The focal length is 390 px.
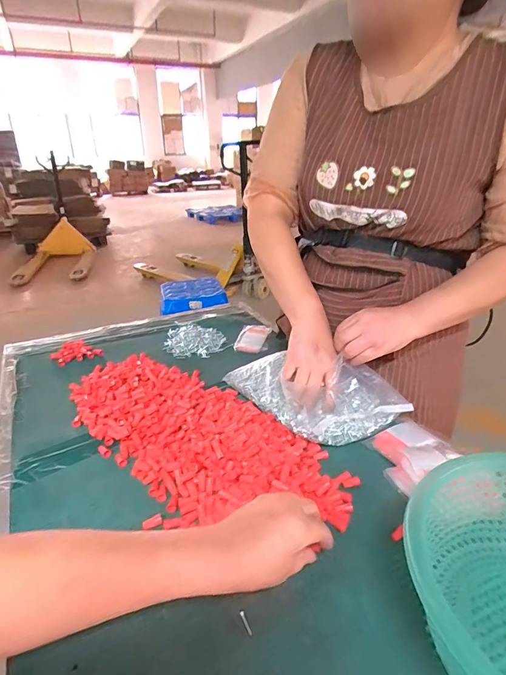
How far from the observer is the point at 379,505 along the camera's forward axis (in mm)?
496

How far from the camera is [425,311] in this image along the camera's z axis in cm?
61.3

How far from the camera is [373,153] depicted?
0.594 metres

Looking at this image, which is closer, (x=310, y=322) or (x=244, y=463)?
(x=244, y=463)

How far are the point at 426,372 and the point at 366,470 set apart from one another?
0.248m

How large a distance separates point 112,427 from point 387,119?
63.9cm

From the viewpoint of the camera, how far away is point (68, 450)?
595 millimetres

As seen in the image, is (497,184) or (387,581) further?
(497,184)

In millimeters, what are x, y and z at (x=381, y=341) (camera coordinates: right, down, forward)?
(199, 6, 604)

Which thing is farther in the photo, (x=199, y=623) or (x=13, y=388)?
(x=13, y=388)

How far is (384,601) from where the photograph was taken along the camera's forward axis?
39.2 cm

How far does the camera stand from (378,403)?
2.098ft

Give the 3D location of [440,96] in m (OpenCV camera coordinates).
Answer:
(0.273, -0.351, 0.570)

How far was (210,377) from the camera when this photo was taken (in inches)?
30.56

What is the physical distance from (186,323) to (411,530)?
0.776 meters

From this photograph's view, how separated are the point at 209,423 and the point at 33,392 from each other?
0.382m

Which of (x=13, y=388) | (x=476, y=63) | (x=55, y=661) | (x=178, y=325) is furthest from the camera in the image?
(x=178, y=325)

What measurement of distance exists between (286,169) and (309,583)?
641 mm

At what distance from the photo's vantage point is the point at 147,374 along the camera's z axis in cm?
70.5

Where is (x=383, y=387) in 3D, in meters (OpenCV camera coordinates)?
(0.217, 0.083, 0.651)

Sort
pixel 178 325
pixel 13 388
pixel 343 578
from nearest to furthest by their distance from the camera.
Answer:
pixel 343 578, pixel 13 388, pixel 178 325

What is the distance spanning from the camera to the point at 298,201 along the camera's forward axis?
2.326ft
